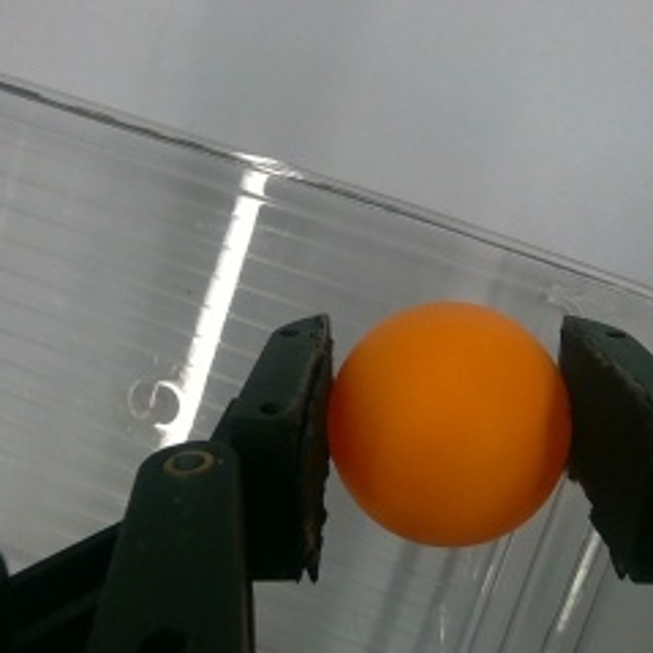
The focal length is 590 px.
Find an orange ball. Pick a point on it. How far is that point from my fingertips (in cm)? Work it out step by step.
Where the fingertips would meet: pixel (445, 365), depth ≈ 11.4 cm
Orange ball: pixel (447, 425), depth ≈ 7.7 cm
Ahead = object depth - fingertip depth = 7.7 - 11.4 = -3.7 cm
Right of the fingertips ≈ -0.3 cm
Down from the fingertips ≈ 0.5 cm
Distance = √(ahead² + right² + down²) = √((-3.7)² + (-0.3)² + 0.5²) = 3.7 cm
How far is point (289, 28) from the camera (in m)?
0.194
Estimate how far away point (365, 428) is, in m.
0.080
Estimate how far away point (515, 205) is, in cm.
19.1
